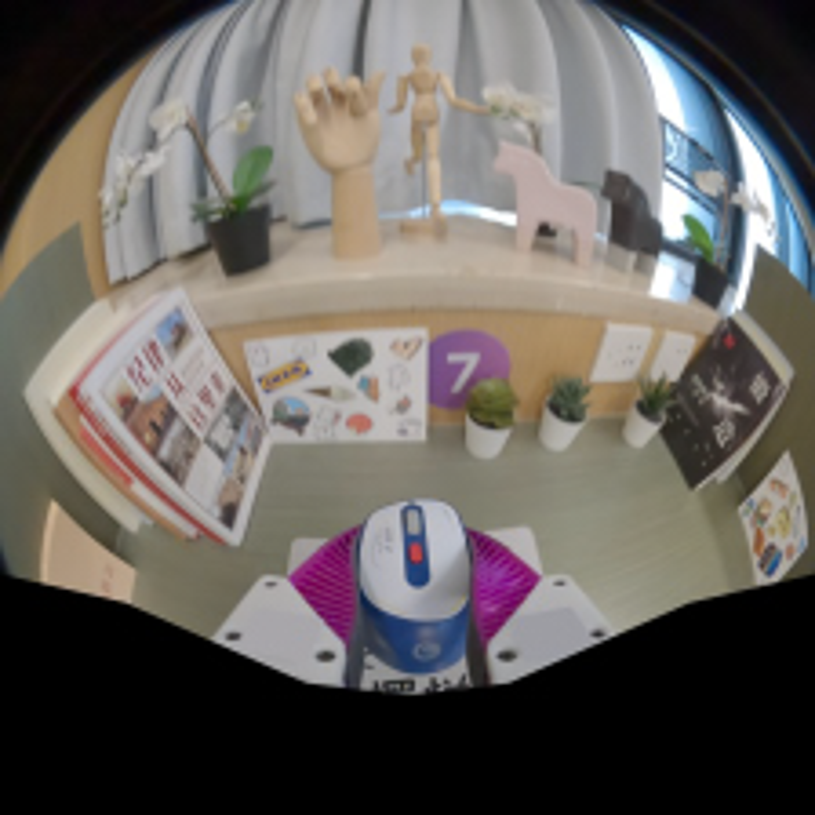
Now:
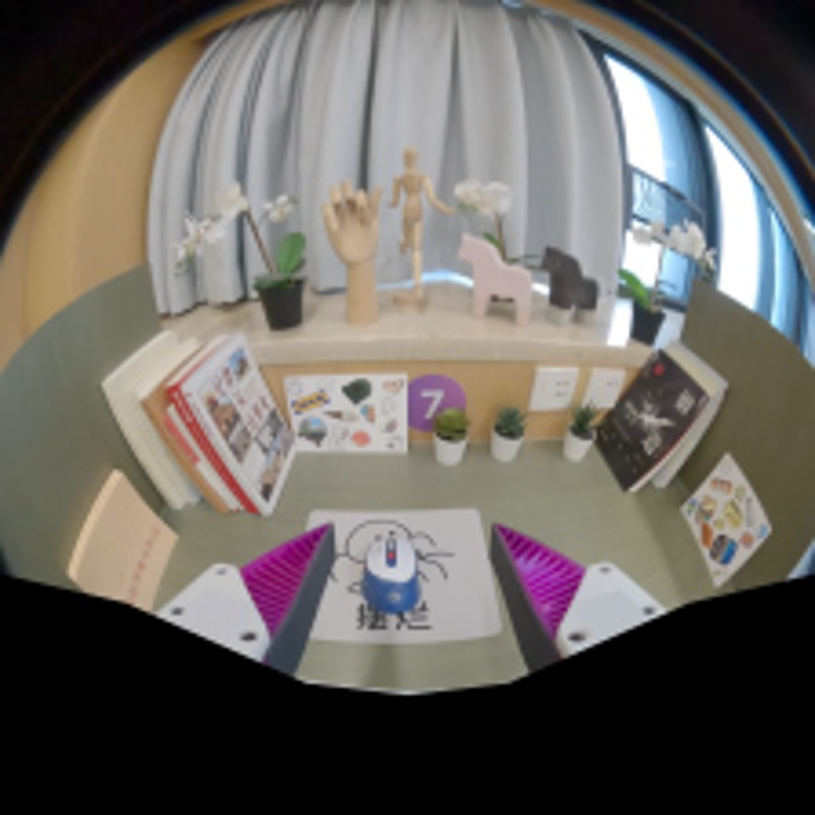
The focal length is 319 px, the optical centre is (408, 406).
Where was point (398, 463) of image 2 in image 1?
[415, 457]
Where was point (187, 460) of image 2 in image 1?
[119, 481]
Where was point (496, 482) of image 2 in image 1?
[550, 483]
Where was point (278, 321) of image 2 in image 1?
[235, 264]
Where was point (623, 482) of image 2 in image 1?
[690, 477]
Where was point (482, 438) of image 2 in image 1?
[528, 418]
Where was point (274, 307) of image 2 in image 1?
[228, 244]
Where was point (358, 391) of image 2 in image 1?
[353, 356]
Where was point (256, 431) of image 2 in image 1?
[206, 427]
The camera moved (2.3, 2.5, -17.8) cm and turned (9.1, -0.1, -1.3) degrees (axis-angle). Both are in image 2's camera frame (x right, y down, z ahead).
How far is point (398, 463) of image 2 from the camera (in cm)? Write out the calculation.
Match in image 1: (415, 457)
Lens distortion: small
Without the rotation = (415, 457) rotated by (-9.1, 0.1, 1.3) degrees = (414, 511)
Shift in y = 511 - 463 = 48 px
Pixels from centre = 511 - 406 = 105 px
Depth = (focal length * move down - pixels from centre * move ahead) / shift = (319 * 2.5 - 105 * (-17.8)) / 48 = (797.5 - (-1869)) / 48 = 2666.5 / 48 = 55.6 cm
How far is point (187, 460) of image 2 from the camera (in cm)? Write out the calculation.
Match in image 1: (119, 481)
Lens distortion: too large to triangulate
Depth: about 37.7 cm
